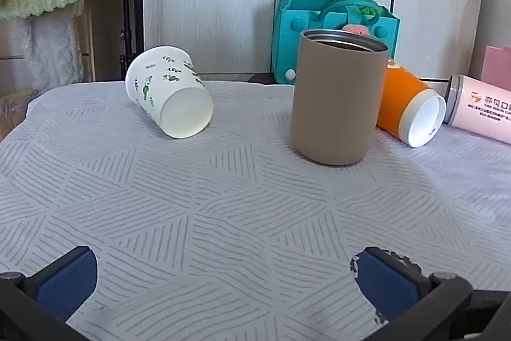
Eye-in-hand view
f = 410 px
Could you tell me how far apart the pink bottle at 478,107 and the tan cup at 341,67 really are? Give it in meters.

0.214 meters

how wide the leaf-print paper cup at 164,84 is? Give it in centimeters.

5.7 centimeters

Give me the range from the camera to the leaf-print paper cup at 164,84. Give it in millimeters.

346 millimeters

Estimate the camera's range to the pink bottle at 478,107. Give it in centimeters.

38.1 centimeters

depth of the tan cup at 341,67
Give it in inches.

11.4 inches

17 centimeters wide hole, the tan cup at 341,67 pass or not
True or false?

true

